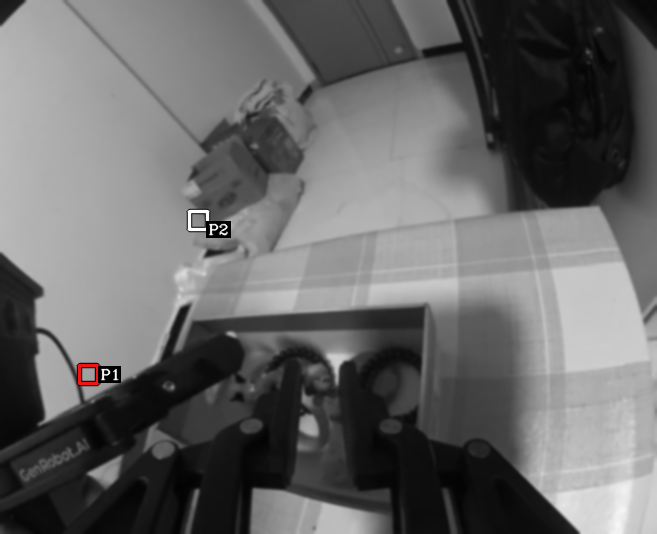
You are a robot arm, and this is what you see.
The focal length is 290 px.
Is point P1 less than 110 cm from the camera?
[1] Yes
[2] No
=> 1
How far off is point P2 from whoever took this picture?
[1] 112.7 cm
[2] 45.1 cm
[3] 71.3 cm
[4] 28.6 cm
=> 1
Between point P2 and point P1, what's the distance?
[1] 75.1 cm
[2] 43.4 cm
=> 1
